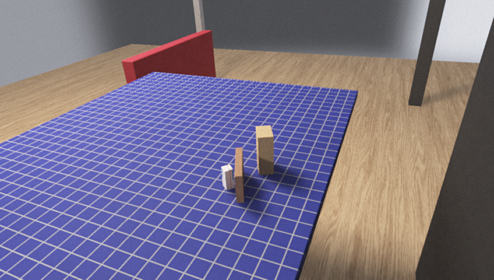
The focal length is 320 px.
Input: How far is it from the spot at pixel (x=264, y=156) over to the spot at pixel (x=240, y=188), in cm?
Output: 11
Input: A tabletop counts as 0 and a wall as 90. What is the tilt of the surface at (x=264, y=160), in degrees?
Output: 90
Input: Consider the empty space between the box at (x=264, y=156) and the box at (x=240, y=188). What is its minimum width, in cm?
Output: 3
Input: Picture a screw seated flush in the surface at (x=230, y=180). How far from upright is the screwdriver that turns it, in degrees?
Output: 90
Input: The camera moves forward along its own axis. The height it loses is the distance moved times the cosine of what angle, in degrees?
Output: 61
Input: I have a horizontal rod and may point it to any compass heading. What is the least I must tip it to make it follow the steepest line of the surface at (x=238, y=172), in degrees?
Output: 0
